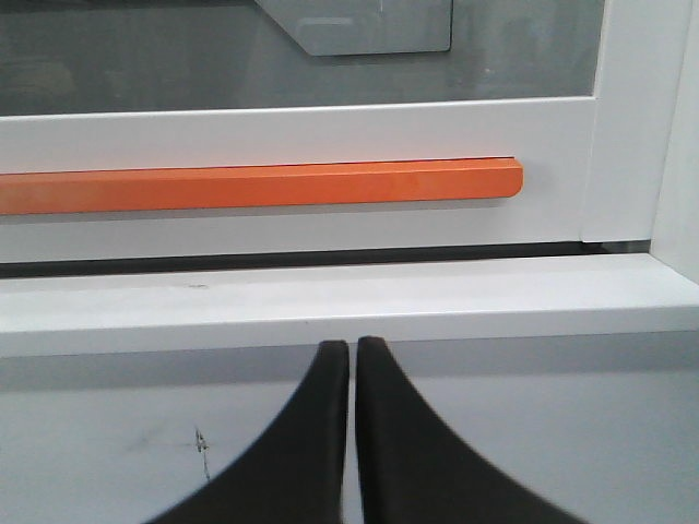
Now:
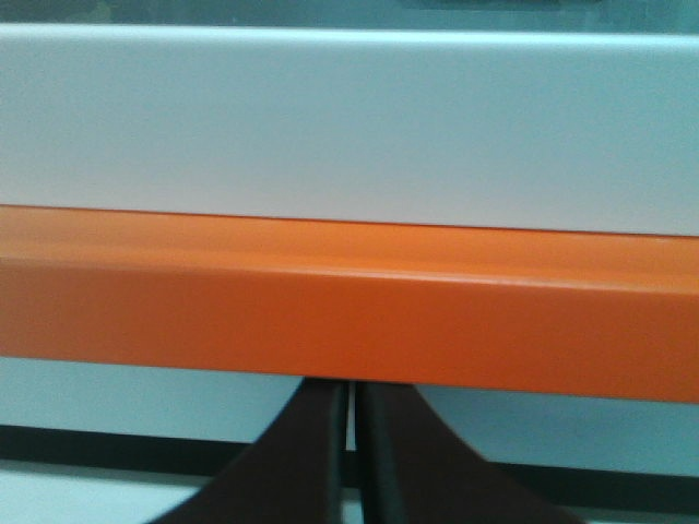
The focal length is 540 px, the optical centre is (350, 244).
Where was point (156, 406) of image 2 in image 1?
[152, 253]
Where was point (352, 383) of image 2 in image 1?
on the gripper
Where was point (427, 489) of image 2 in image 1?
on the gripper
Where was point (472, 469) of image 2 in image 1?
on the gripper
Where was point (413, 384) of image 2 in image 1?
on the gripper
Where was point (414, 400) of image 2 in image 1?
on the gripper
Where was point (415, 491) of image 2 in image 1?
on the gripper
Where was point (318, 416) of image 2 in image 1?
on the gripper
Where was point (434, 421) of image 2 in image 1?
on the gripper
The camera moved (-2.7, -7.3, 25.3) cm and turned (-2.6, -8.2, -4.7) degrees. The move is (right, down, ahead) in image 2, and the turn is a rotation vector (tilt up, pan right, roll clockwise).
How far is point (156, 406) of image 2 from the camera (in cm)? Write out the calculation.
Same point in image 1: (152, 253)
Lens distortion: small
Corrected for the turn = (152, 253) rotated by (2.6, 8.2, 4.7) degrees = (237, 216)
Shift in y = 216 − 406 = -190 px
Pixels from centre = 216 − 244 = -28 px
Depth = (focal length × move down − pixels from centre × move ahead) ÷ shift = (540 × (-7.3) − (-28) × 25.3) ÷ (-190) = (-3942 − (-708.4)) ÷ (-190) = -3233.6 ÷ (-190) = 17.0 cm
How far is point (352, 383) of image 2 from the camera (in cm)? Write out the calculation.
Same point in image 1: it moves with the camera, so can't triangulate
Estimated depth ≈ 10.6 cm
